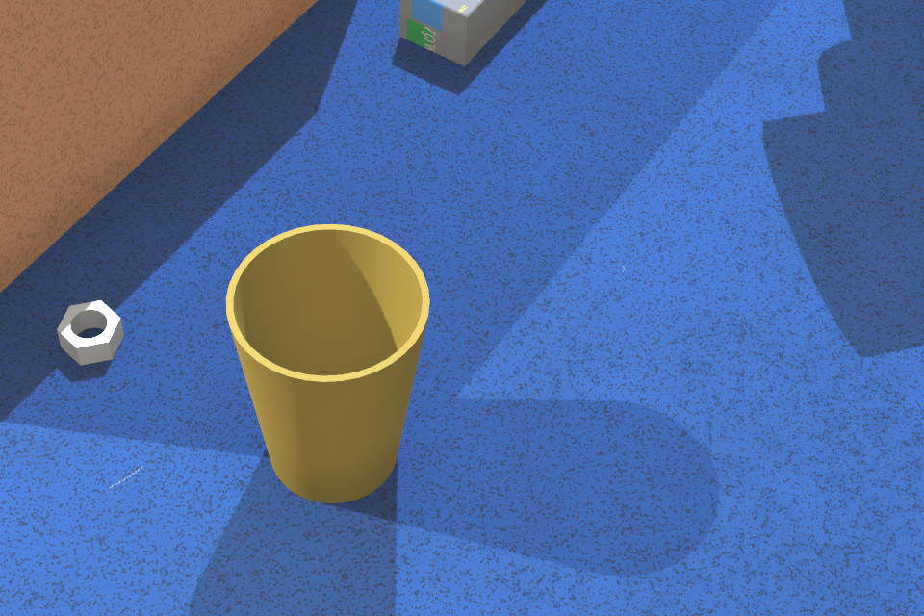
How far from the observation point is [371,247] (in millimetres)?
725

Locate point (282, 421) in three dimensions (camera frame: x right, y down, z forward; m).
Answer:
(-0.074, 0.046, 0.710)

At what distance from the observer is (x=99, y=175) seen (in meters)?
0.861

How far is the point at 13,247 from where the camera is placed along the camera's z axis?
825 mm

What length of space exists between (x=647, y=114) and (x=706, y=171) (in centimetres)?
5.0

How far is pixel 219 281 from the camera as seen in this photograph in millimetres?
841

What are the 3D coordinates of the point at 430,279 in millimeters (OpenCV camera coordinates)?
(-15, -14, 847)

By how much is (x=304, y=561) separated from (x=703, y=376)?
210mm

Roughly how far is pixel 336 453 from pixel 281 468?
0.041 m

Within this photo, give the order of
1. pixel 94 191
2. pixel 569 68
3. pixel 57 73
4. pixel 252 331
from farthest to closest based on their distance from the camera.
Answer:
pixel 569 68
pixel 94 191
pixel 57 73
pixel 252 331

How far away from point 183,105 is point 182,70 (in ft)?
0.075

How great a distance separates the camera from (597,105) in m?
0.928

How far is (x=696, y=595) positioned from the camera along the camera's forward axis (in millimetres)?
741

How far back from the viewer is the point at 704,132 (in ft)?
3.011

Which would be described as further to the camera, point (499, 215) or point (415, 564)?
point (499, 215)

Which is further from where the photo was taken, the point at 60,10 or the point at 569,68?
the point at 569,68

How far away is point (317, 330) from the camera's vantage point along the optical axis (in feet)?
2.503
